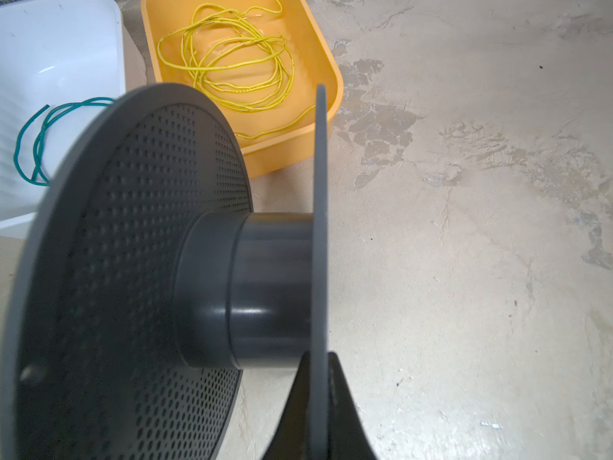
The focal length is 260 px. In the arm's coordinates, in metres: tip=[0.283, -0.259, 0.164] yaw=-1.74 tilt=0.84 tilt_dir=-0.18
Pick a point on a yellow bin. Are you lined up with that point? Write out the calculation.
Yellow bin: at (272, 151)
Going straight down, the gripper lands at: (316, 346)
Gap right in the picture ≈ -0.040 m
Gap up in the picture ≈ 0.156 m
Picture right, in the arm's axes = (cos(yaw), sin(yaw)) = (cos(-1.74), sin(-1.74)) = (-0.168, -0.986)
Picture up, in the arm's axes = (-sin(yaw), cos(yaw)) = (0.986, -0.168)
Move = gap right * picture right + gap up * picture up = -0.040 * (-0.168, -0.986) + 0.156 * (0.986, -0.168) = (0.161, 0.013) m
New position = tip + move = (0.283, -0.259) + (0.161, 0.013) = (0.444, -0.246) m
Distance to move = sqrt(0.161^2 + 0.013^2) = 0.162 m
Lined up (within 0.02 m)? 0.162 >= 0.02, so no
